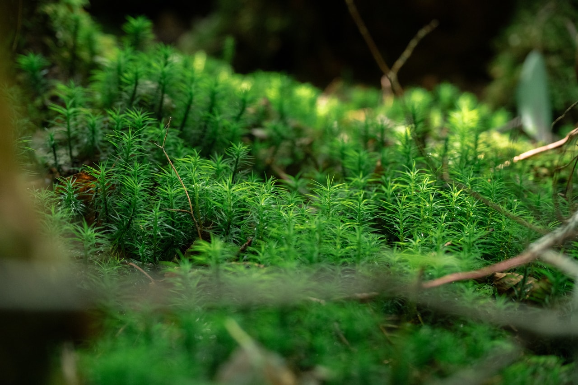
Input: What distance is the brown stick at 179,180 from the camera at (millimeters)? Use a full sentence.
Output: The brown stick at 179,180 lies at roughly 206 mm from the camera.
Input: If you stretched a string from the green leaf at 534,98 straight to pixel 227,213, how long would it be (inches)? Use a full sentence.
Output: Pixel 227,213 lies at a distance from the green leaf at 534,98 of about 8.3 in.
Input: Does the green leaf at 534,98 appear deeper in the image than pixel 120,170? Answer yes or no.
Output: yes
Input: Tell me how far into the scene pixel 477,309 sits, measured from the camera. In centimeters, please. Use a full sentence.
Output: From the viewpoint of this photo, pixel 477,309 is 17.3 cm away.
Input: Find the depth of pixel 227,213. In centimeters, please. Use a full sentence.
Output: In camera coordinates, pixel 227,213 has a depth of 20.1 cm.
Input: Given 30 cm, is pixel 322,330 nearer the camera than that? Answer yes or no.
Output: yes
